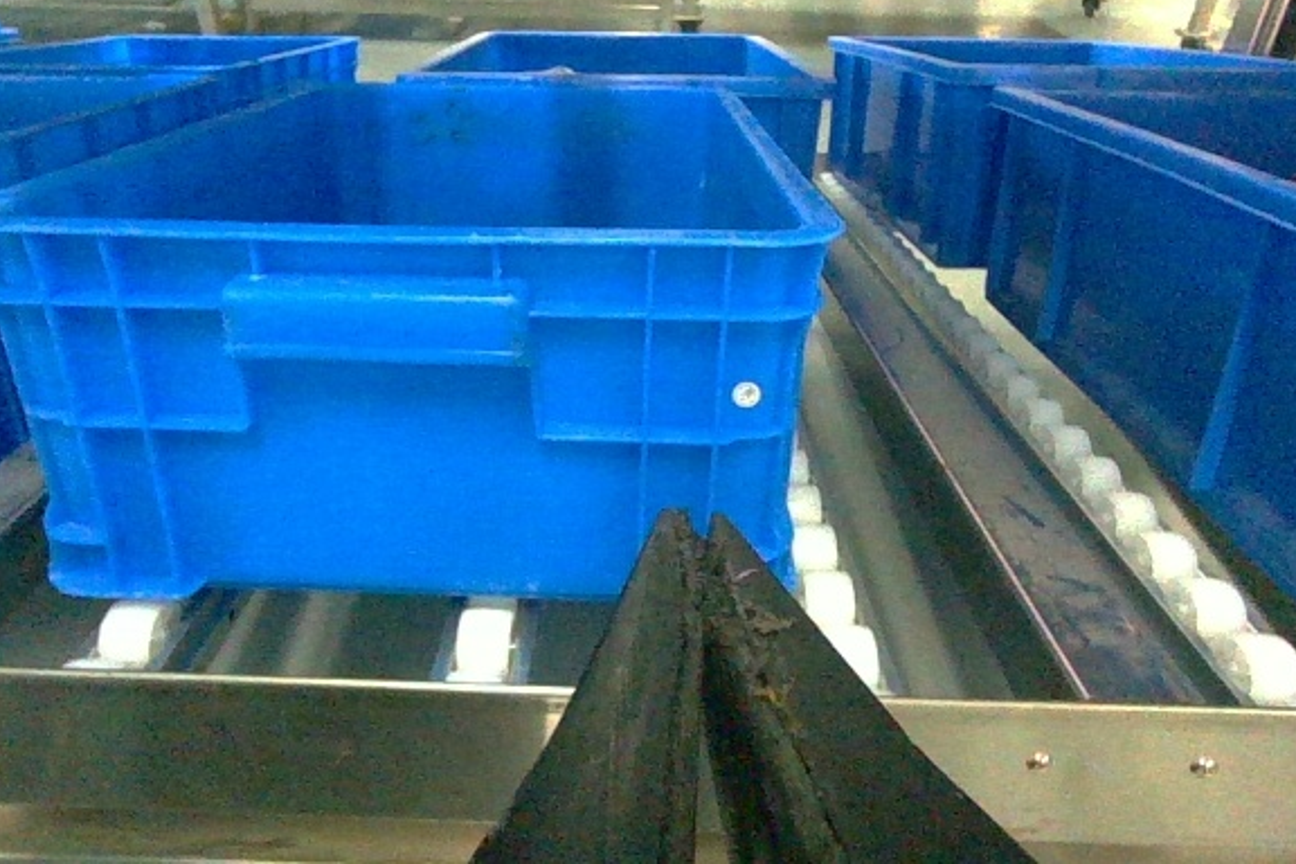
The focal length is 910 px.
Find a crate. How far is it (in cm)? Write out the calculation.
Position in the image: (383, 347)
Endpoints: (5, 338), (804, 338)
Apparent span = 804 − 5 = 799 px
Real span ≈ 29.3 cm
Depth = focal length × real span ÷ apparent span = 910 × 29.3 ÷ 799 = 33.4 cm
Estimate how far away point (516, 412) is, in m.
0.330
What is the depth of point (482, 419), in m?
0.332
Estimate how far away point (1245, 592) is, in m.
0.442
